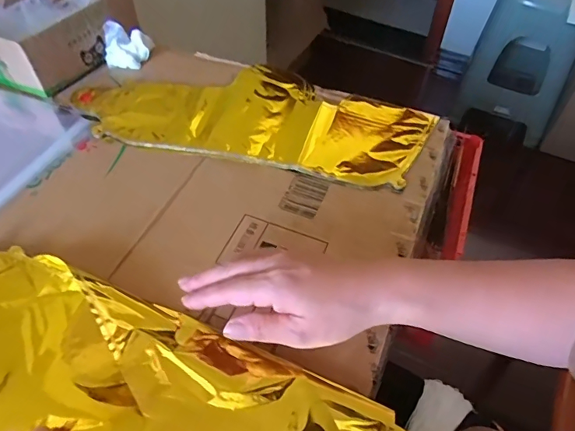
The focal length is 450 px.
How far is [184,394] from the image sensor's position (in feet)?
1.072

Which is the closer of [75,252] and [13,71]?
[75,252]

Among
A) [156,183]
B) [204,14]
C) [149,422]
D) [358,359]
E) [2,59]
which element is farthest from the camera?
[204,14]

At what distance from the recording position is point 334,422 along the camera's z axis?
0.326 m

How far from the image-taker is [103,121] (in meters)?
0.550

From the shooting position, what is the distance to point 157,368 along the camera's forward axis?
1.090ft

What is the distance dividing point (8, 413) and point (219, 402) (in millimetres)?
150

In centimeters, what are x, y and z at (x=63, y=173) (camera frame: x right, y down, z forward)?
(-23.4, -4.3, 49.6)

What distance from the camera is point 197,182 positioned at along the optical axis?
486mm

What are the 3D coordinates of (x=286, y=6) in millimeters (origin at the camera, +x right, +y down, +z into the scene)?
(2, -845, 1871)

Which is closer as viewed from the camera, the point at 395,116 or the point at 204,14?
the point at 395,116

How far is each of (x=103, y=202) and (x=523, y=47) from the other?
1.753 metres

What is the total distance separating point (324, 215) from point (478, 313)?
19.5 centimetres

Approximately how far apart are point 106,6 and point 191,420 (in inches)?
20.92

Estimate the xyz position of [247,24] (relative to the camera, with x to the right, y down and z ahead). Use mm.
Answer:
(-123, -598, 1457)

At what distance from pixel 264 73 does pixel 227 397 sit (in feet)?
1.484

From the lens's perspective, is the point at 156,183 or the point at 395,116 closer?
the point at 156,183

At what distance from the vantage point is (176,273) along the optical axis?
41.4cm

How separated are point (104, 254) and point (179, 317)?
0.109 meters

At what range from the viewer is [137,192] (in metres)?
0.478

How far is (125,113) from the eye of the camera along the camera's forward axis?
0.558 meters

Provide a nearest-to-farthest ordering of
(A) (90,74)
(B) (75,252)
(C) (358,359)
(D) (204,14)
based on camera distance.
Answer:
(C) (358,359) → (B) (75,252) → (A) (90,74) → (D) (204,14)

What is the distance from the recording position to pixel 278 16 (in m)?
1.922
